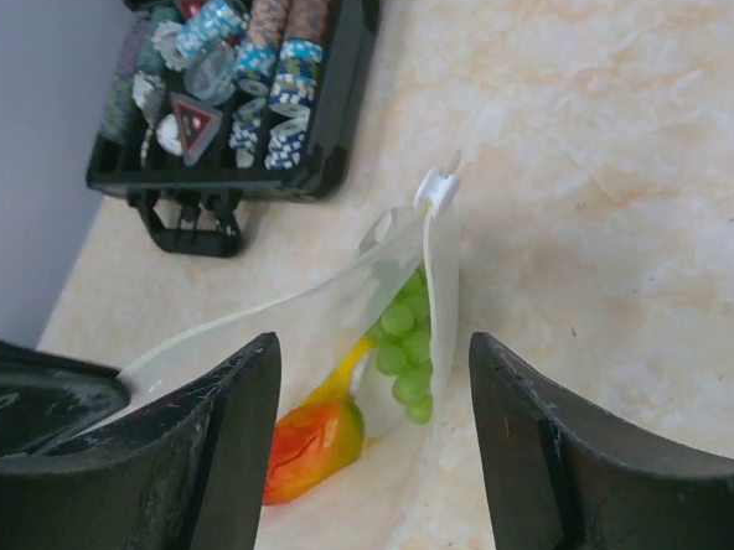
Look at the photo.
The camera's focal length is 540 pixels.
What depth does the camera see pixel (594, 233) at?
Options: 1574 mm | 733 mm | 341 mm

341 mm

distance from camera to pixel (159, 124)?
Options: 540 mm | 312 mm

540 mm

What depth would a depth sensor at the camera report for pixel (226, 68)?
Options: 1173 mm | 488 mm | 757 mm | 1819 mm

488 mm

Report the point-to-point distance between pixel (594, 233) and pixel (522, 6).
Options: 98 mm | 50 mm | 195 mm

195 mm

